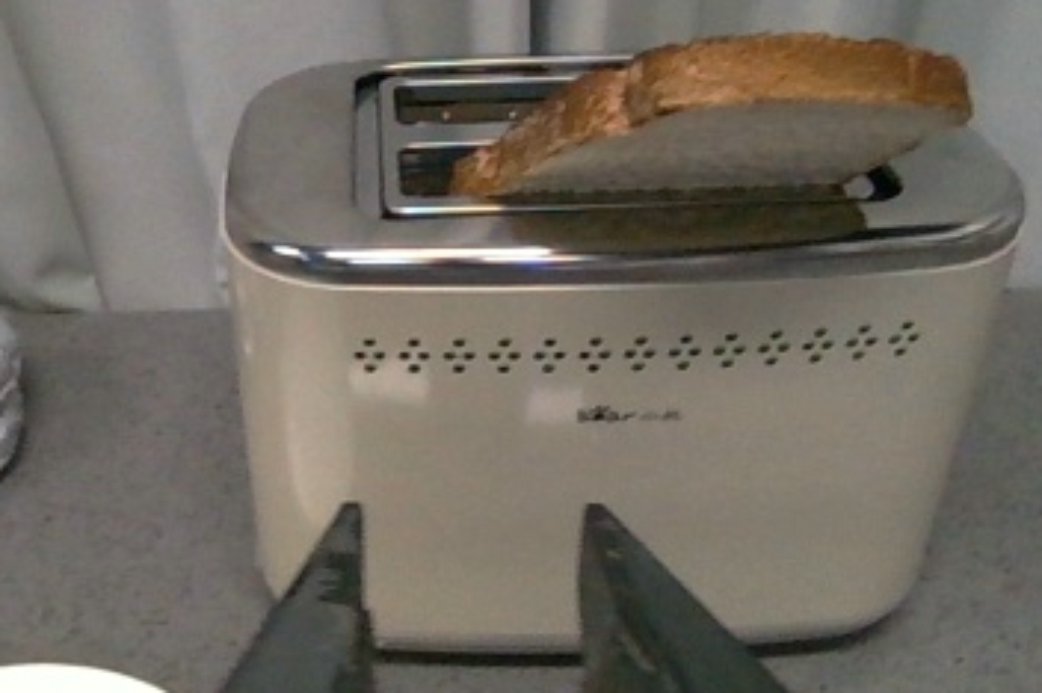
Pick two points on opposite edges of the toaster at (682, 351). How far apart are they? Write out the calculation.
Actual size ≈ 23.4 cm
Opposite edges: (241, 363), (987, 343)
Size in pixels = √((987 - 241)² + (363 - 343)²) = 746 px
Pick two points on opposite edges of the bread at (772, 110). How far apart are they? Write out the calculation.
Actual size ≈ 10.9 cm
Opposite edges: (522, 120), (969, 103)
Size in pixels = √((969 - 522)² + (120 - 103)²) = 447 px
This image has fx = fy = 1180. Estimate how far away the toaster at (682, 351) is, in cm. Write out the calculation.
Distance from the camera = focal length × actual size / size in pixels = 1180 × 23.4 / 746 = 37.0 cm
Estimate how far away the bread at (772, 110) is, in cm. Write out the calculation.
Distance from the camera = focal length × actual size / size in pixels = 1180 × 10.9 / 447 = 28.8 cm
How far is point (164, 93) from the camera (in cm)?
60.3
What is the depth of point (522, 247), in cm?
33.3
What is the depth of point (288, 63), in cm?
56.7
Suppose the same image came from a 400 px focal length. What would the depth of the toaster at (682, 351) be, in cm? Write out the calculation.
Distance from the camera = focal length × actual size / size in pixels = 400 × 23.4 / 746 = 12.5 cm
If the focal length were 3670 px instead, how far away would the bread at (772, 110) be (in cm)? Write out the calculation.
Distance from the camera = focal length × actual size / size in pixels = 3670 × 10.9 / 447 = 89.5 cm
